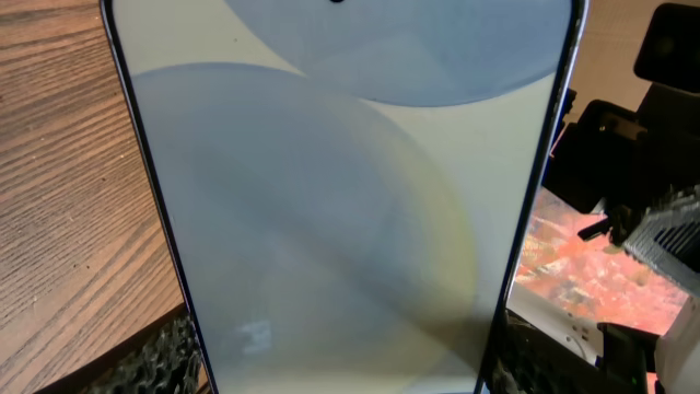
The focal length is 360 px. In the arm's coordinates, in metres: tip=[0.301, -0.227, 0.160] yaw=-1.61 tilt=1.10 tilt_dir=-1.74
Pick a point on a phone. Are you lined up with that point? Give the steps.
Phone: pixel (346, 119)
Where the gripper would land, going straight down: (347, 323)
Error right in the picture ≈ -0.001 m
Error up in the picture ≈ 0.057 m
Picture right, in the arm's axes = (cos(yaw), sin(yaw)) = (cos(-1.61), sin(-1.61)) = (-0.039, -0.999)
Picture up, in the arm's axes = (-sin(yaw), cos(yaw)) = (0.999, -0.039)
Move = error right × picture right + error up × picture up = -0.001 × (-0.039, -0.999) + 0.057 × (0.999, -0.039) = (0.057, -0.001) m
Goal = tip + move = (0.301, -0.227) + (0.057, -0.001) = (0.358, -0.228) m
Distance to move = √(0.057² + (-0.001)²) = 0.057 m
Lined up (within 0.02 m)? 0.057 ≥ 0.02, so no
